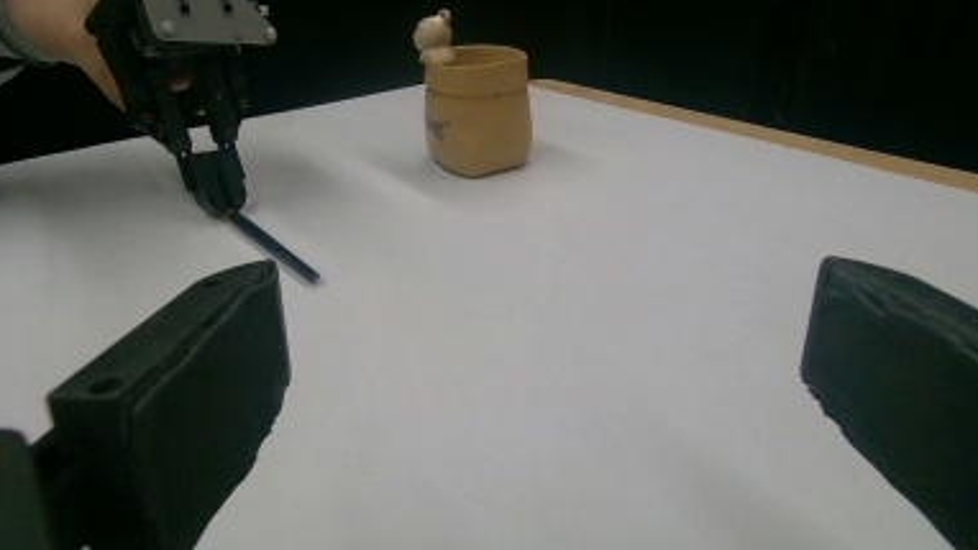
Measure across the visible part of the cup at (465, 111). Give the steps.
Real size ≈ 7.1 cm
Edges: (426, 111), (528, 111)
Size in the image = 528 - 426 = 102 px
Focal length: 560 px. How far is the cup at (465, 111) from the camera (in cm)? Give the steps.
Distance = focal length × real size / size in the image = 560 × 7.1 / 102 = 39.0 cm
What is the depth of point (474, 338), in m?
0.23
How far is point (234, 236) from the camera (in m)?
0.33
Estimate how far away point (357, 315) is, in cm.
25.1
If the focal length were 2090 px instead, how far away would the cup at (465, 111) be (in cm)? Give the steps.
Distance = focal length × real size / size in the image = 2090 × 7.1 / 102 = 145.5 cm
